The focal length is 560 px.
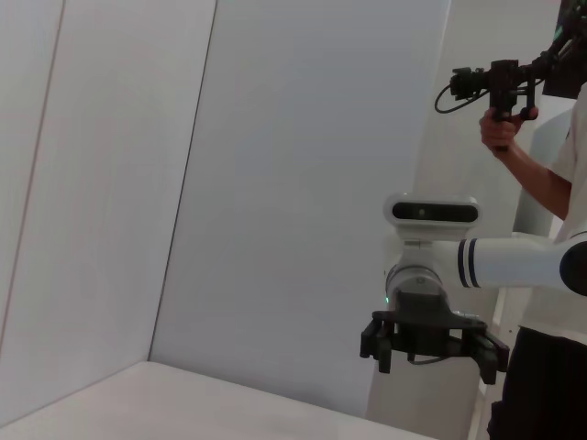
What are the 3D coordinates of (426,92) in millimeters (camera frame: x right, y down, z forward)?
(228, -214, 919)

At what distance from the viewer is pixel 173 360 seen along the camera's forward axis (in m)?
0.970

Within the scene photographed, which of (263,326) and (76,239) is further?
(263,326)

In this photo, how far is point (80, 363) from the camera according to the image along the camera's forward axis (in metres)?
0.780

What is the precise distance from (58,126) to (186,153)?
0.334m

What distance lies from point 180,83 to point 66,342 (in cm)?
43.7

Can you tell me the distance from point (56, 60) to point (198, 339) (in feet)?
1.711

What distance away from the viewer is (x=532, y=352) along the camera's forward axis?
3.959 ft

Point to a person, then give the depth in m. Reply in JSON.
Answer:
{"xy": [550, 183], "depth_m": 1.192}

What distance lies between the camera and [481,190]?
6.144 feet

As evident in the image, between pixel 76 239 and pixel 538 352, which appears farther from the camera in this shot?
pixel 538 352

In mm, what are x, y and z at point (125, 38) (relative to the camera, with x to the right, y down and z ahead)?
(-215, -245, 747)

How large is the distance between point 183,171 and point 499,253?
552 mm

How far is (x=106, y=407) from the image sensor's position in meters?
0.750

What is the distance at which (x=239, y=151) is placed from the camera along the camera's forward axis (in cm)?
95.6

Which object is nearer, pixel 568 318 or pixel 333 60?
pixel 333 60

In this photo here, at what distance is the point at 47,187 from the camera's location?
2.091ft

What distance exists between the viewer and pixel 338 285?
939 mm
